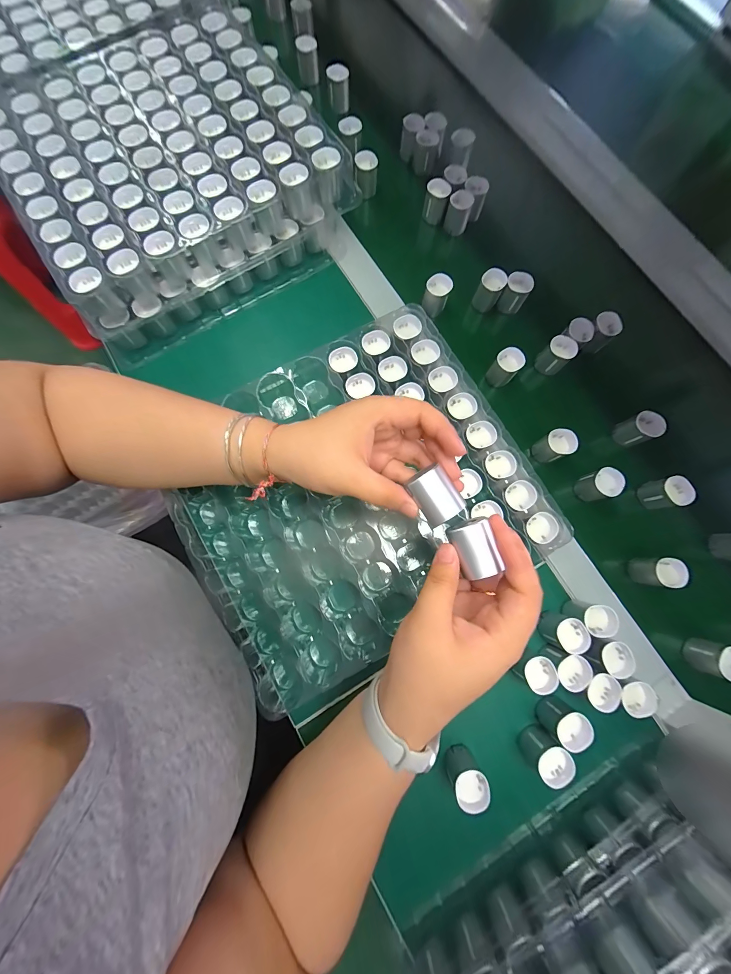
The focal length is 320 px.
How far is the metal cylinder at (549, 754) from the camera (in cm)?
28.7
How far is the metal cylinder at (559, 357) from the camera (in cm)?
37.5
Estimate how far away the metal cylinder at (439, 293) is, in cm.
39.1
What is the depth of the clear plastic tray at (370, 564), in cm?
33.5
